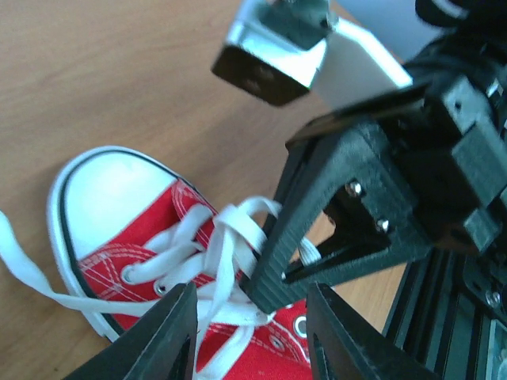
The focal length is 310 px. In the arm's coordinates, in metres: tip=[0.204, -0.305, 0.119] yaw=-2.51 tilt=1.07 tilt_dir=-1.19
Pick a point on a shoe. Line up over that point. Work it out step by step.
Shoe: at (135, 233)
Where the gripper would land: (206, 328)
Offset right in the picture ~ -0.036 m
Offset up in the picture ~ 0.045 m
Picture right, in the arm's axes = (cos(yaw), sin(yaw)) = (cos(-2.51), sin(-2.51)) = (-0.807, -0.590)
Picture up, in the arm's axes = (-sin(yaw), cos(yaw)) = (0.590, -0.807)
Move = offset right * picture right + offset up * picture up = -0.036 * (-0.807, -0.590) + 0.045 * (0.590, -0.807) = (0.056, -0.015) m
New position = tip + move = (0.204, -0.305) + (0.056, -0.015) = (0.260, -0.320) m
Length of the move = sqrt(0.056**2 + (-0.015)**2) = 0.058 m
Already lined up (within 0.02 m)? 0.058 >= 0.02, so no
